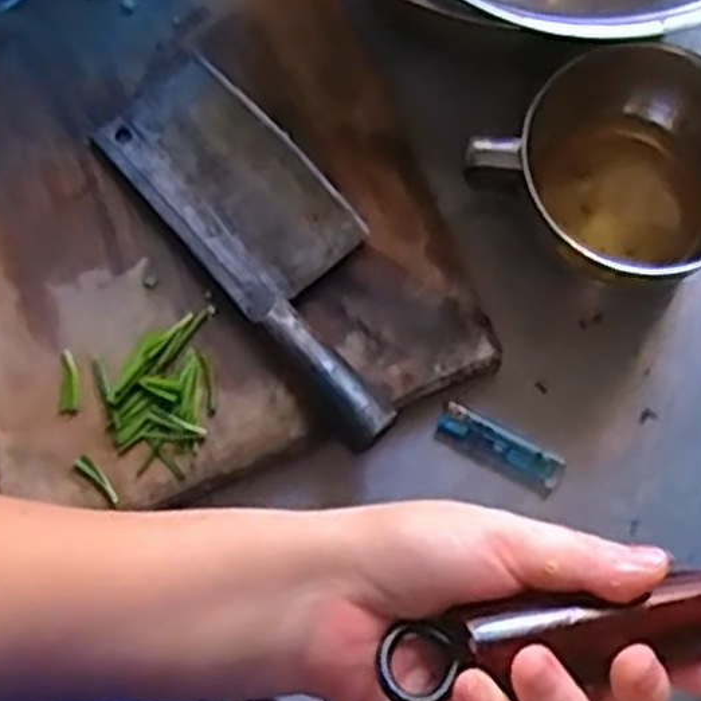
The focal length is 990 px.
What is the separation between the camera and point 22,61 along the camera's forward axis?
66.3 cm

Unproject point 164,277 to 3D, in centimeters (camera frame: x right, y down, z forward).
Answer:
(-11.7, -4.7, 62.9)

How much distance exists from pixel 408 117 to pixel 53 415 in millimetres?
290

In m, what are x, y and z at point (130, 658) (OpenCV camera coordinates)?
(-0.074, 0.103, 0.351)

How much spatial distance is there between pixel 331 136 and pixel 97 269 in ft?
0.566

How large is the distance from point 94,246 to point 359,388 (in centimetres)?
19.3

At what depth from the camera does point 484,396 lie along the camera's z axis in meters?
0.625

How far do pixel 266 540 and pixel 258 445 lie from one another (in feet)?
0.852

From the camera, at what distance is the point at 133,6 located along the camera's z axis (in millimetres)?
664

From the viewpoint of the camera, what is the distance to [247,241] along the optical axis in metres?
0.620

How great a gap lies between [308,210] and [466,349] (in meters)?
0.131

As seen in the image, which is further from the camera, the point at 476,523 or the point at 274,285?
the point at 274,285

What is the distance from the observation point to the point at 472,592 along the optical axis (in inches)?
13.08

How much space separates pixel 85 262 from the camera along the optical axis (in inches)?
24.82

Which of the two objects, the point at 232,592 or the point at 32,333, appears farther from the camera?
the point at 32,333

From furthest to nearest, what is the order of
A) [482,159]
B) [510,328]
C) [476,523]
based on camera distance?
[510,328], [482,159], [476,523]

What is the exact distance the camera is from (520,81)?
0.616 m

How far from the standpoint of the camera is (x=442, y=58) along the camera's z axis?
2.050 ft

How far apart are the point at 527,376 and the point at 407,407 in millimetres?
81

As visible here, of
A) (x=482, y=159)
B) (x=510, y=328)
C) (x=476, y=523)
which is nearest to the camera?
(x=476, y=523)

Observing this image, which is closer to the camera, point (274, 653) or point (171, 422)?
point (274, 653)

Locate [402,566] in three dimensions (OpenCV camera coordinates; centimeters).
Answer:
(1.7, 7.0, 33.5)

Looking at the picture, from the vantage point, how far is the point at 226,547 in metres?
0.353
